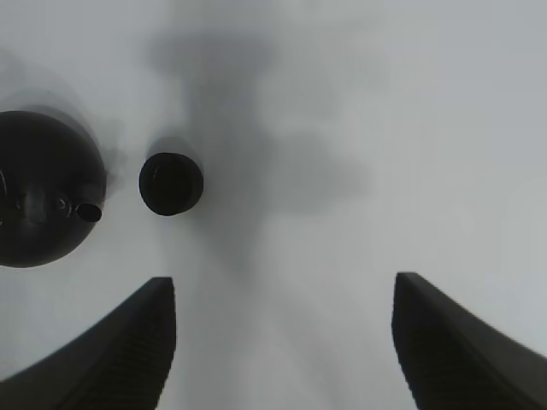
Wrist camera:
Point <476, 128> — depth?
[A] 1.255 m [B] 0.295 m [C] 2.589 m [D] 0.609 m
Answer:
B
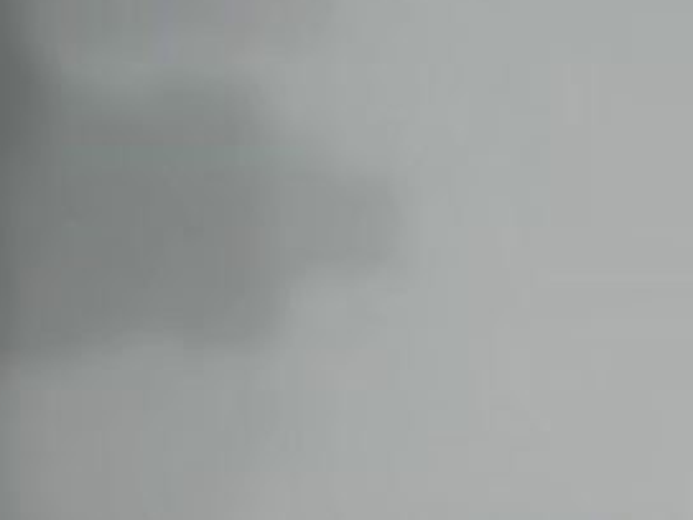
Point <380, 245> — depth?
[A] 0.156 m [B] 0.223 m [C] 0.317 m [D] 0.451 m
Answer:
C
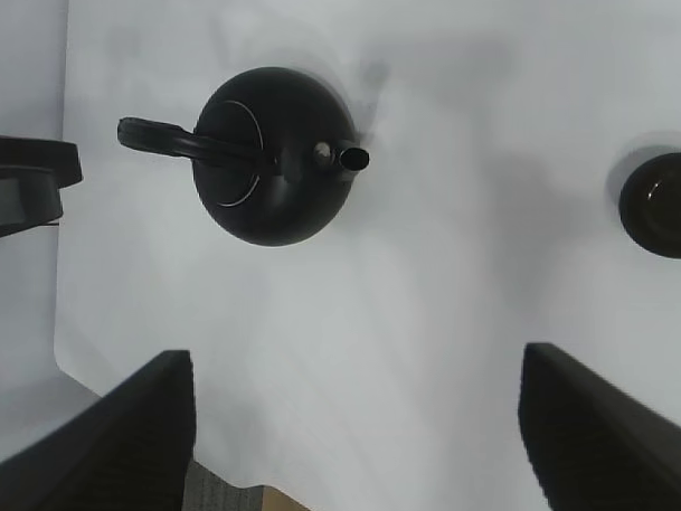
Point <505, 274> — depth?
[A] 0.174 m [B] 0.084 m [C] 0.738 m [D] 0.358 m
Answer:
D
